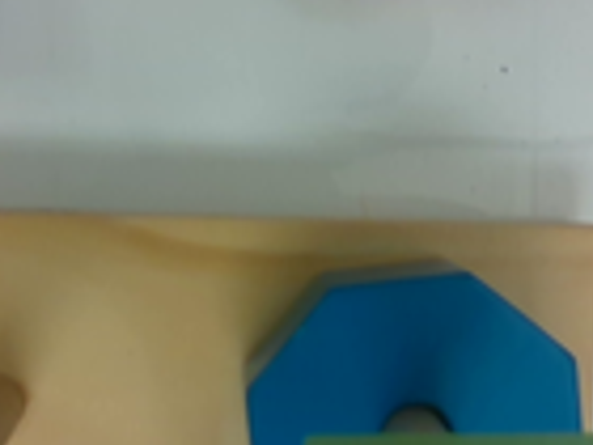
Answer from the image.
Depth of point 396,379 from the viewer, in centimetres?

Approximately 27.0 centimetres.

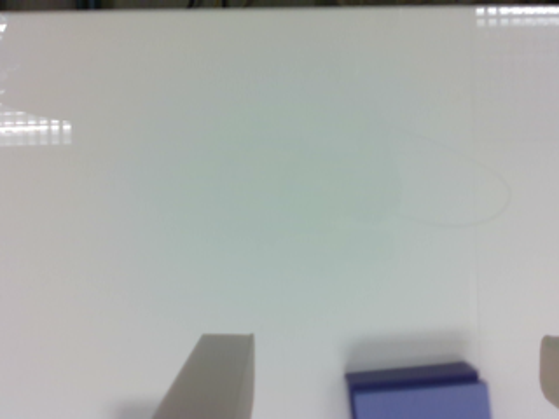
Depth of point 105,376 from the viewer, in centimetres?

Approximately 34.7 centimetres.

